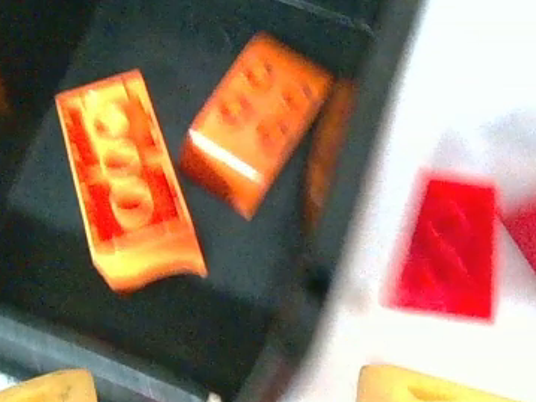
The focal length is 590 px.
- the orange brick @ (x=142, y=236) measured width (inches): 1.2
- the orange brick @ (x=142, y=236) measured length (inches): 2.8
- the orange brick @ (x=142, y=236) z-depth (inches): 7.1
